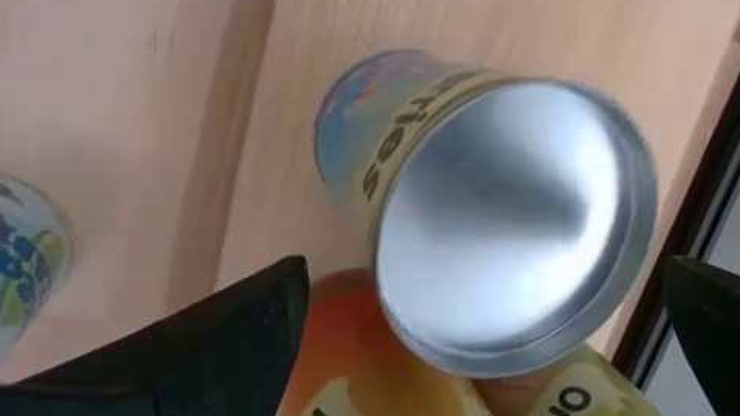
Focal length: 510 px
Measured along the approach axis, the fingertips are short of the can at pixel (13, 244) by 2.0 inches.
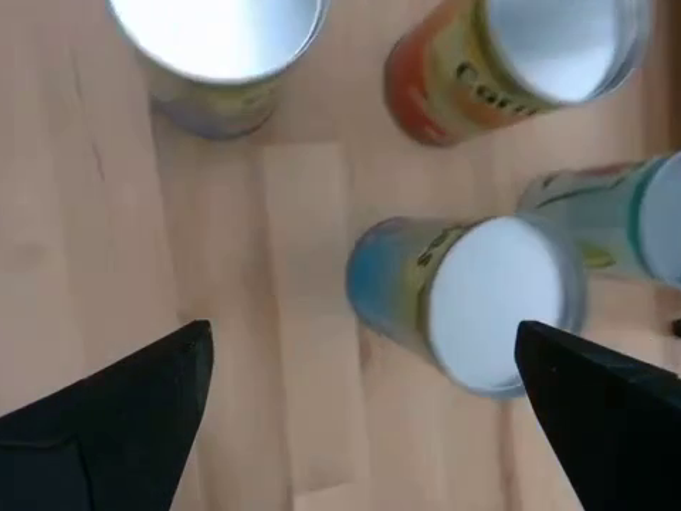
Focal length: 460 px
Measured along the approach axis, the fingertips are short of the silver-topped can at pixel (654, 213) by 3.6 inches.
